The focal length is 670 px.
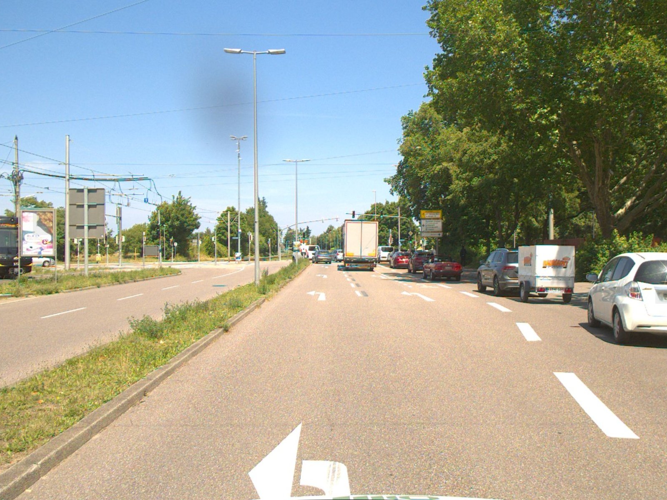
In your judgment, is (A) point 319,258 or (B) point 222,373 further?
(A) point 319,258

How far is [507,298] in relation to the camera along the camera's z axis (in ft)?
73.1

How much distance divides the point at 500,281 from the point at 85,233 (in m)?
21.2

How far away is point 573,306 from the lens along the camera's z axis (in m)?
18.7

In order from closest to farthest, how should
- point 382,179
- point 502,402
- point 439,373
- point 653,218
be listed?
point 502,402 → point 439,373 → point 653,218 → point 382,179

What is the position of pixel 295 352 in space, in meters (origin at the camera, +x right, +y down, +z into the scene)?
(-0.57, 1.46, 10.04)

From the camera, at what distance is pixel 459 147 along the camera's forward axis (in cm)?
5690

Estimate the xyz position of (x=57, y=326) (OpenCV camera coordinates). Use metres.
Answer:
(-5.90, 1.56, 14.57)

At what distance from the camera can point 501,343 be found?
11.1 metres

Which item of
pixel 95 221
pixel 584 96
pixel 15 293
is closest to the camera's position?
pixel 15 293

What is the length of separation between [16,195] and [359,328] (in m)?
53.7

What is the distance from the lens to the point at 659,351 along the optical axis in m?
10.4

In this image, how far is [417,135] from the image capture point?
59.4m

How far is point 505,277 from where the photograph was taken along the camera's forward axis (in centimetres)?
2289

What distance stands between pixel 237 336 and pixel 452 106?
26.7 m

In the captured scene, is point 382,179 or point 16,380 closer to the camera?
point 16,380

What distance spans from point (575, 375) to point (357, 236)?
43.0 m

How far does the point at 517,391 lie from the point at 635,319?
4.57m

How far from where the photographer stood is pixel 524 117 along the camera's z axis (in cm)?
3375

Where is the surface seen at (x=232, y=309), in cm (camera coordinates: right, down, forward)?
(-243, 138, 1634)

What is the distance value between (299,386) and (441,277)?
94.8 ft

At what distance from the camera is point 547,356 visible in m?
9.78

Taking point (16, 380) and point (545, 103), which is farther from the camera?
point (545, 103)
